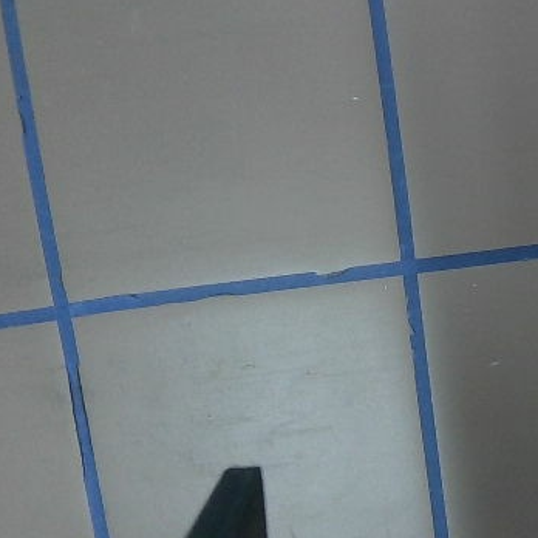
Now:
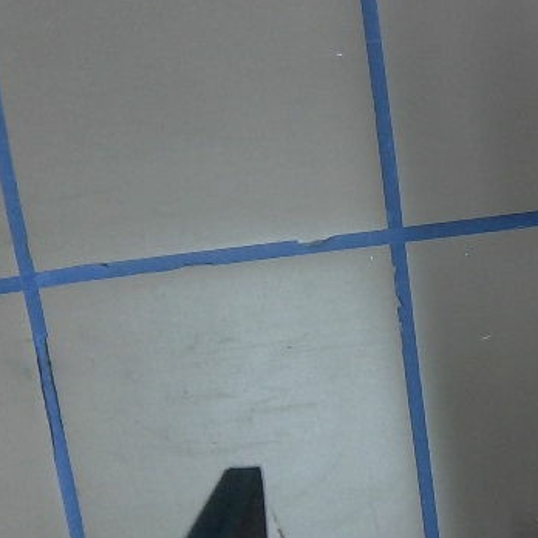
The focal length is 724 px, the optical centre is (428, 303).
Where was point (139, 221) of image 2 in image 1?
[167, 255]
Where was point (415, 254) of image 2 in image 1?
[426, 284]
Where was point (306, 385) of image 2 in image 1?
[324, 410]
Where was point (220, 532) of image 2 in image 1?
on the gripper
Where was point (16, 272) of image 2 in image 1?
[50, 303]
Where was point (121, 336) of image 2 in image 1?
[148, 363]
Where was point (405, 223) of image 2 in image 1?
[417, 255]
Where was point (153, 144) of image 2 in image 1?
[181, 182]
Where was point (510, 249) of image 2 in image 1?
[517, 280]
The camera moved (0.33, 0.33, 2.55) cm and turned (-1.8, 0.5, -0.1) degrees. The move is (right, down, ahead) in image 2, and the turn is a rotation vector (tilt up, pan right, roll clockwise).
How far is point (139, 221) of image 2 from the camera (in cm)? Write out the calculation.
In image 1: (167, 255)
Lens distortion: small
Without the rotation = (167, 255) rotated by (1.8, -0.5, 0.1) degrees = (159, 231)
Disparity in x = 159 - 139 = 20 px
Pixels from centre = 159 - 428 = -269 px
Depth = (focal length × move right - pixels from centre × move ahead) / disparity = (724 × 0.33 - (-269) × 2.55) / 20 = (238.92 - (-685.95)) / 20 = 924.87 / 20 = 46.2 cm
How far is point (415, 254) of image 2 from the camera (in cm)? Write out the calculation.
In image 1: (426, 284)
Lens distortion: small
Without the rotation = (426, 284) rotated by (1.8, -0.5, 0.1) degrees = (420, 261)
Disparity in y = 261 - 254 = 7 px, too small to triangulate
Estimated depth ≈ 46.5 cm
